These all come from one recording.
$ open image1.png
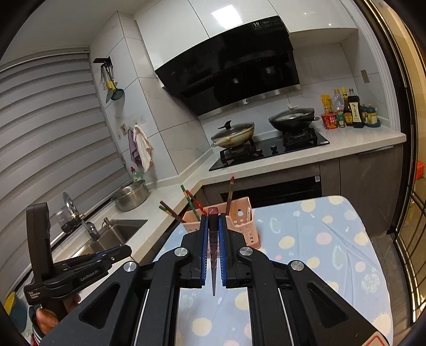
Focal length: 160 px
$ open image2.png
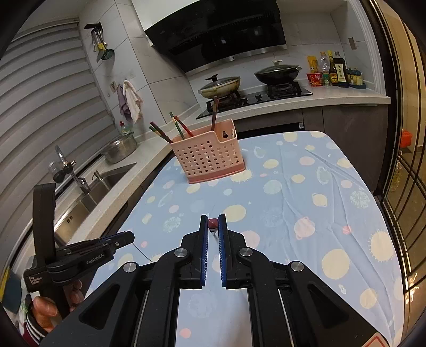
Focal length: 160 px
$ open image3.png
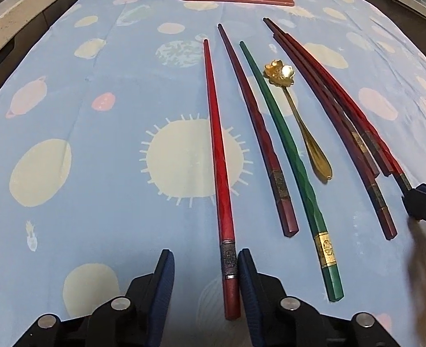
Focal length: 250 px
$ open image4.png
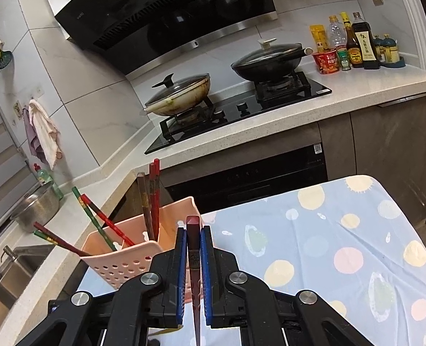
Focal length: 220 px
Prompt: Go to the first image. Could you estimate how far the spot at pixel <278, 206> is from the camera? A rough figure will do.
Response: 0.53 metres

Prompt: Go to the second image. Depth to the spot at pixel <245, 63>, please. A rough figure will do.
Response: 1.10 metres

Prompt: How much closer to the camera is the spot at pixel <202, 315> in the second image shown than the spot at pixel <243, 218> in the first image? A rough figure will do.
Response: 0.26 metres

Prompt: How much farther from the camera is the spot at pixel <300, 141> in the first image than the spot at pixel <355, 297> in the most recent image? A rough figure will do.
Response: 0.68 metres

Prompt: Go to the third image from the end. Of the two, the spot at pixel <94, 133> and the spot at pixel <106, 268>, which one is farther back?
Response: the spot at pixel <94, 133>

